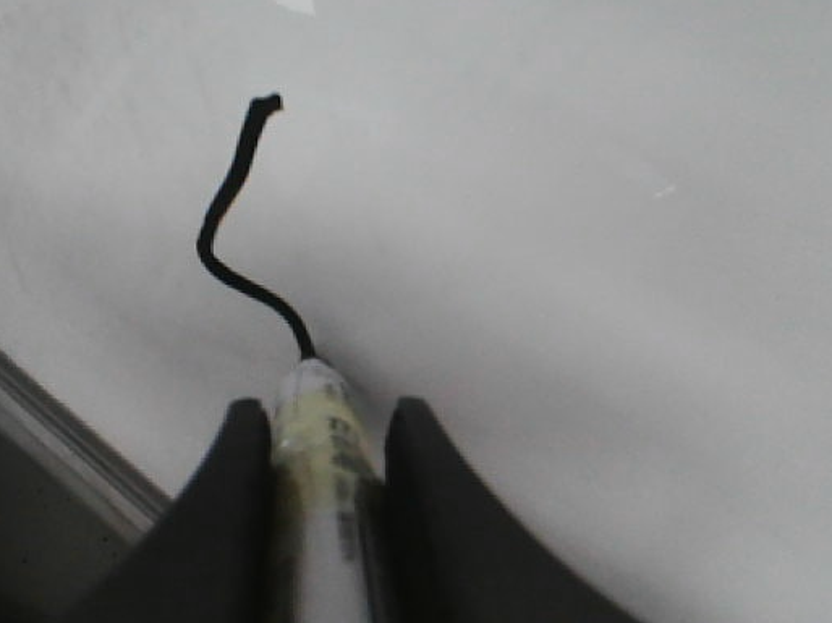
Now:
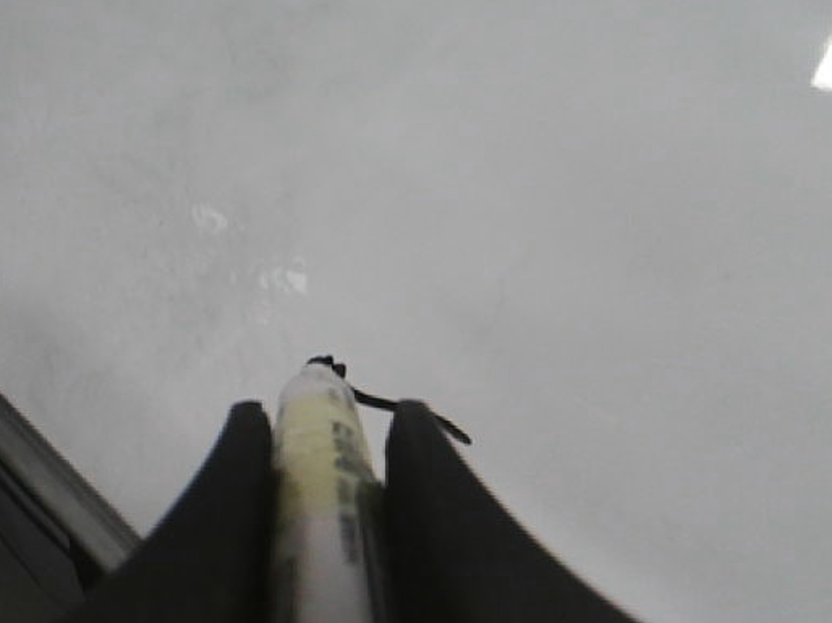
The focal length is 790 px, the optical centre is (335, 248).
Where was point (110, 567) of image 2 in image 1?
[5, 428]
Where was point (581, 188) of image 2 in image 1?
out of view
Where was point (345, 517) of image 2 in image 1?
moved
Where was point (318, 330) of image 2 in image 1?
[248, 49]
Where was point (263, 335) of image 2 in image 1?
[160, 68]
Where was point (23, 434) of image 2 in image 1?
out of view
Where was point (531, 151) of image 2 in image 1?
out of view
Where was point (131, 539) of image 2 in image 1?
[27, 389]
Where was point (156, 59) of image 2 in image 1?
out of view
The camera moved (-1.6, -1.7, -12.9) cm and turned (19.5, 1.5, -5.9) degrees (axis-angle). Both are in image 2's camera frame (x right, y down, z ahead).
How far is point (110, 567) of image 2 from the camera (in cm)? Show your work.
Match in image 1: (5, 428)
Lens distortion: small
With the camera's turn undone = (5, 428) rotated by (-19.5, -1.5, 5.9) degrees = (-105, 707)
Disparity in x = -105 - 110 = -215 px
Pixels from centre = -105 - 335 = -440 px
Depth = (focal length × move right - pixels from centre × move ahead) / disparity = (790 × (-1.6) - (-440) × (-12.9)) / (-215) = (-1264 - 5676) / (-215) = -6940 / (-215) = 32.3 cm
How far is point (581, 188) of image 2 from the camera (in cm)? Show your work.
Match in image 1: out of view, so can't triangulate
Estimated depth ≈ 27.3 cm
